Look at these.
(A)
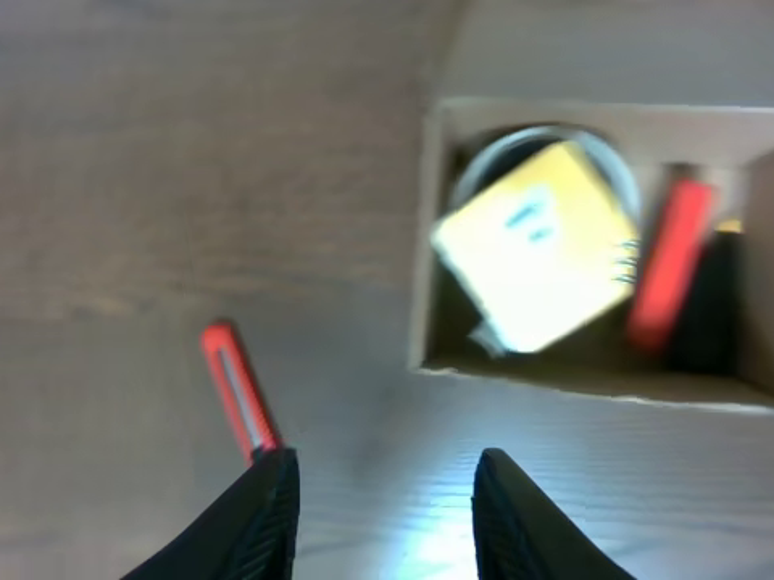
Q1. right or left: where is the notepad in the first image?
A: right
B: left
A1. A: right

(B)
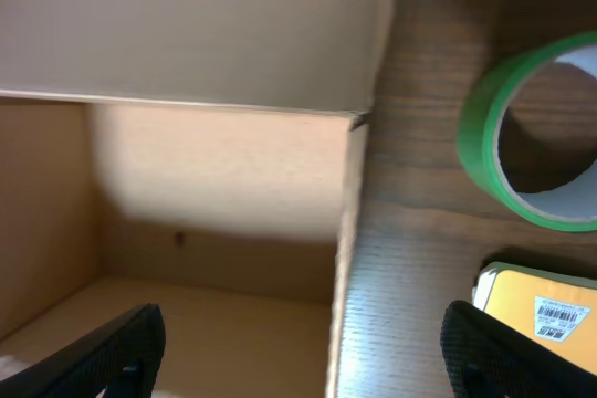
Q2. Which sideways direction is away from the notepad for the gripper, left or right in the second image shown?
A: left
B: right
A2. A: left

